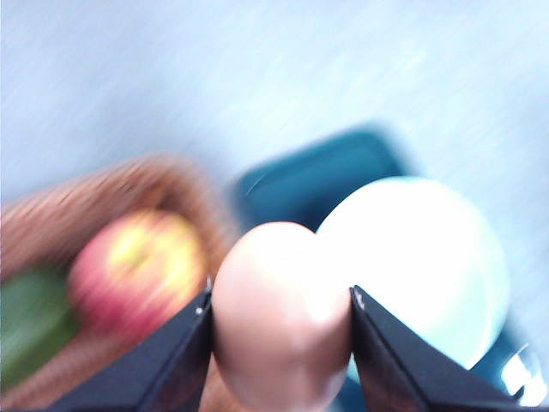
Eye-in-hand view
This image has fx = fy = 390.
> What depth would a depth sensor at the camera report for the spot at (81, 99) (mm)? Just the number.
354
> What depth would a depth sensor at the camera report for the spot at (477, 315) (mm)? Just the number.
282
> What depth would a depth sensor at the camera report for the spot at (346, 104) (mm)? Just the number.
407
